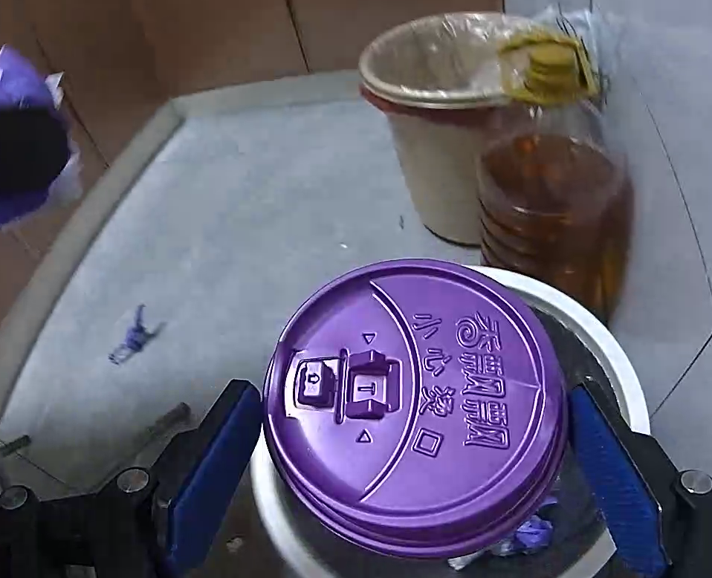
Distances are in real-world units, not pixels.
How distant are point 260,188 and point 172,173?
0.300 meters

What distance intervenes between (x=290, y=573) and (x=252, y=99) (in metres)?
1.048

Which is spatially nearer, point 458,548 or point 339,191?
point 458,548

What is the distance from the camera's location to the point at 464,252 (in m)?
0.668

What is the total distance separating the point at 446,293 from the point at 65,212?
1.046m

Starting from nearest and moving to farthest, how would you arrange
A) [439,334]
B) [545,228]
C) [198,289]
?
[439,334] < [545,228] < [198,289]

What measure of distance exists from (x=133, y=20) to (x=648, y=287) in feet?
4.097

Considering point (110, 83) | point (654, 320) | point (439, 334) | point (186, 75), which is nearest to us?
point (439, 334)

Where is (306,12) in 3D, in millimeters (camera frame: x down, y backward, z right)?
(-592, -857, -124)

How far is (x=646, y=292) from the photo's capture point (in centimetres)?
36.0

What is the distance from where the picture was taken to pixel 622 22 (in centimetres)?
38.2

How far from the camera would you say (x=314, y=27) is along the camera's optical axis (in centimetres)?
88.4

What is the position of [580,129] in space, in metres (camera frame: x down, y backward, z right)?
(-0.174, -0.435, 0.242)

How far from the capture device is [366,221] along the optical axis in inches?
30.05

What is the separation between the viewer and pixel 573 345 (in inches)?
11.13

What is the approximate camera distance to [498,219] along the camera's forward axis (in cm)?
44.2

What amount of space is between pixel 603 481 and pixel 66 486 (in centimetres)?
78.9

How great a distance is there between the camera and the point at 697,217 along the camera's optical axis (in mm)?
237

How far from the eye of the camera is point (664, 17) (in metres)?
0.253

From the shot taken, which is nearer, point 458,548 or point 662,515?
point 662,515

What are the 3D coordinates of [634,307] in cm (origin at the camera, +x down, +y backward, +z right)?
(2.2, -40.1, 27.9)

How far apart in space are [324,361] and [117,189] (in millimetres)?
1115

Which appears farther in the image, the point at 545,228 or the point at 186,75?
the point at 186,75
